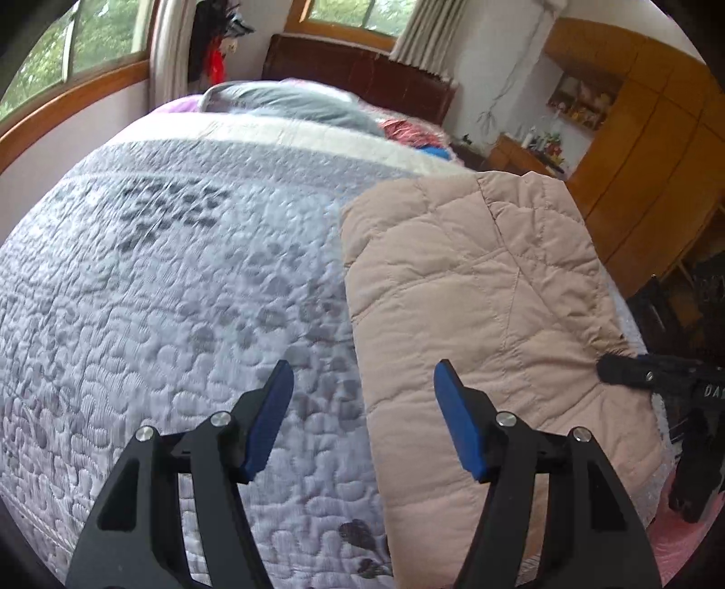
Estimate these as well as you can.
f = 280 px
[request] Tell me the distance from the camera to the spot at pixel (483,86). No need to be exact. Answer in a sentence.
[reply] It's 2029 millimetres away.
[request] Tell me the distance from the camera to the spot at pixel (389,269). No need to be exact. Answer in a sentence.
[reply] It's 200 millimetres away.
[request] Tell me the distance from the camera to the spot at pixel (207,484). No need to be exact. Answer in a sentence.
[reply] It's 48 millimetres away.
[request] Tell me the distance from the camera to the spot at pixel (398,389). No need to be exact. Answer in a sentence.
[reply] It's 159 millimetres away.
